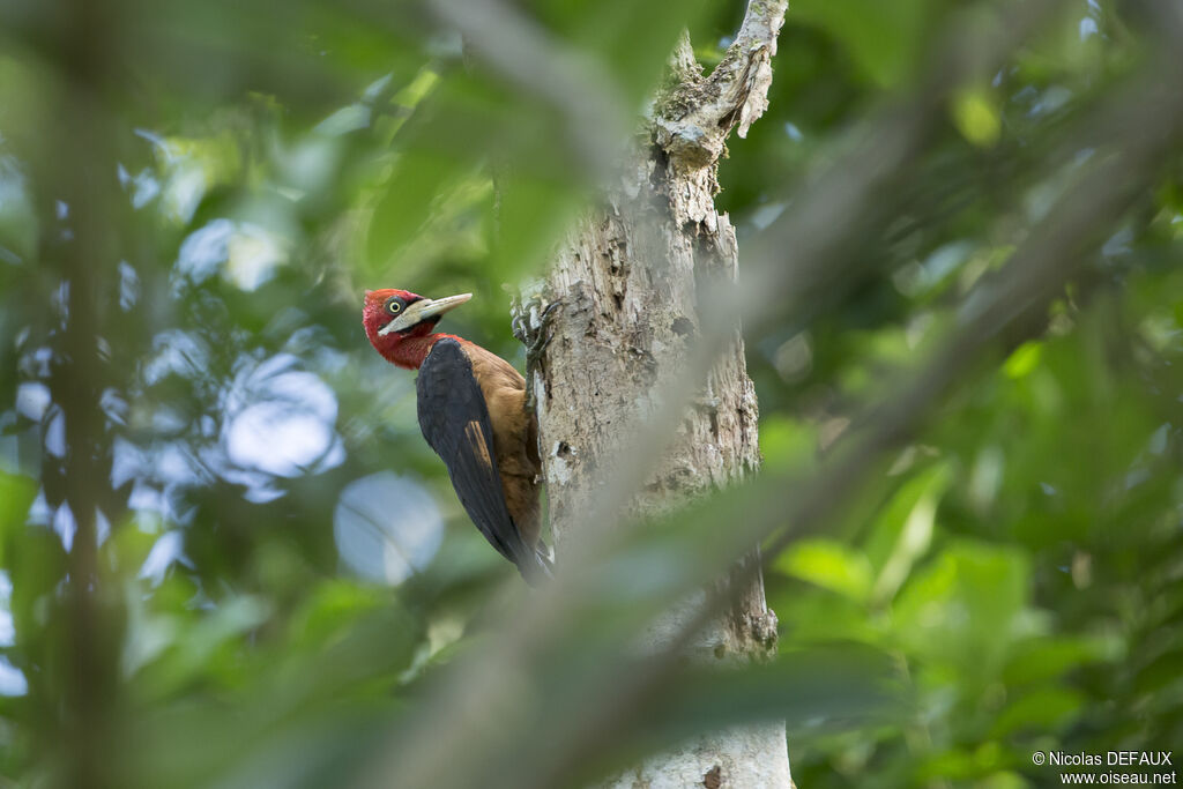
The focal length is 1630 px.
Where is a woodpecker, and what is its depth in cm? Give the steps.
Location: (469, 419)
Edges: (395, 289), (549, 575)
Size in the image = √((549 − 395)² + (575 − 289)²) = 325 px
True size ≈ 26.5 cm
Depth = focal length × true size ÷ size in the image = 1630 × 26.5 ÷ 325 = 132.9 cm
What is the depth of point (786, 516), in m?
0.56
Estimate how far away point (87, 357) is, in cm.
56.9
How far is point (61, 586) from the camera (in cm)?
56.8
